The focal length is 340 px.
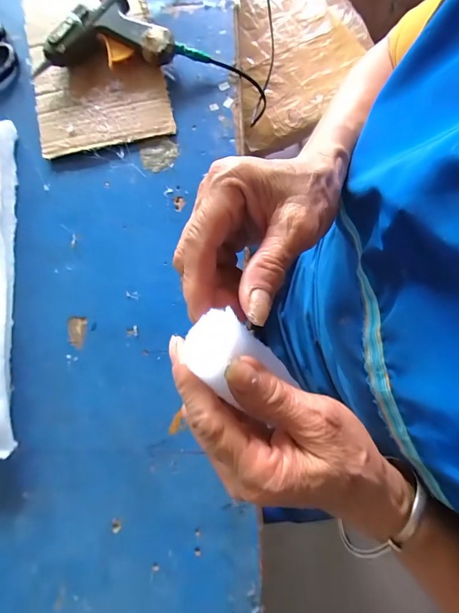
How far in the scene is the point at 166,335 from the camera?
35.3cm

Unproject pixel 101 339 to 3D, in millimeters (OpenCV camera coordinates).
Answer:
(-127, 31, 360)

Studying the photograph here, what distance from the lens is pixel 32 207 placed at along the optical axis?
0.382 meters

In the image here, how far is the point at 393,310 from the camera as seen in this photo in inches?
7.76

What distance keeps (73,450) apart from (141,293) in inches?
6.31

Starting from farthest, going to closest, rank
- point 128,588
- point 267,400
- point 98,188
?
point 98,188 → point 128,588 → point 267,400

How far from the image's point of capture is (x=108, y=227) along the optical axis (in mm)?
373

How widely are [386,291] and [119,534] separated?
1.048 feet

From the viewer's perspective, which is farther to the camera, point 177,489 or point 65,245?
point 65,245

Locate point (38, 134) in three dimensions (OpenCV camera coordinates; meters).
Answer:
(-0.211, -0.194, 0.385)

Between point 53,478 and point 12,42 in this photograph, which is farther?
point 12,42

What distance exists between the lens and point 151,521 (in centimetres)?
33.8

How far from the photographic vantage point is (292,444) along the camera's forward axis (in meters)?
0.169

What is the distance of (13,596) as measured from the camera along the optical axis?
343 millimetres

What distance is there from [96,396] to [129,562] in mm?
147

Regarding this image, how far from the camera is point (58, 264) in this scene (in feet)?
1.224

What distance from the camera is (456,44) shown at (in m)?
0.161

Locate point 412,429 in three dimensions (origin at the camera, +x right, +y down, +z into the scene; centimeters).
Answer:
(10.0, 6.6, 18.6)

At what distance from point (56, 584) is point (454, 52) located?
499 mm

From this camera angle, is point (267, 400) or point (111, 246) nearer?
point (267, 400)

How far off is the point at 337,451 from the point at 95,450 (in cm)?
26.3

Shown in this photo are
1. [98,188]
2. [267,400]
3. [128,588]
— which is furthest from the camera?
[98,188]

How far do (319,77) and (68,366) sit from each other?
0.615 metres
